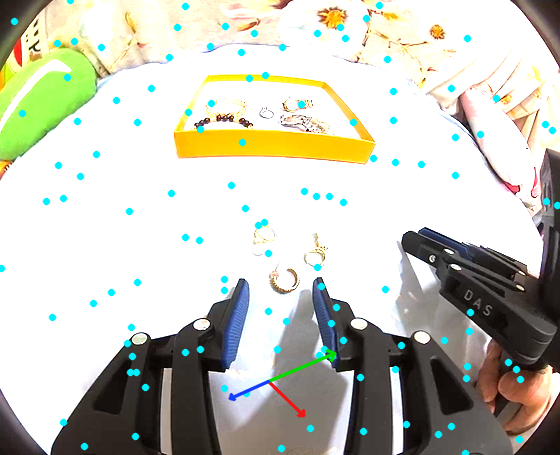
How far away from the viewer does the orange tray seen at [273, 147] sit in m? 0.197 m
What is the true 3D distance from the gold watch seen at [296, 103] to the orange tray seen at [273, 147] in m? 0.127 m
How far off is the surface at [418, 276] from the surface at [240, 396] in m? 0.158 m
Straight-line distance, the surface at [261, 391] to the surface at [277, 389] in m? 0.009 m
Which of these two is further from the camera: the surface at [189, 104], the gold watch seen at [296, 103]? the gold watch seen at [296, 103]
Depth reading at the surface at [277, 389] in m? 0.095 m
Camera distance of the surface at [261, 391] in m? 0.093 m
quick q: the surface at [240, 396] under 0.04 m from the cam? no
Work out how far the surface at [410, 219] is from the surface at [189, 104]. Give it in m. 0.273 m
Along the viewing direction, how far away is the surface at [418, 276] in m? 0.149 m
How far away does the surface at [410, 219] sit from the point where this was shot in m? 0.185 m
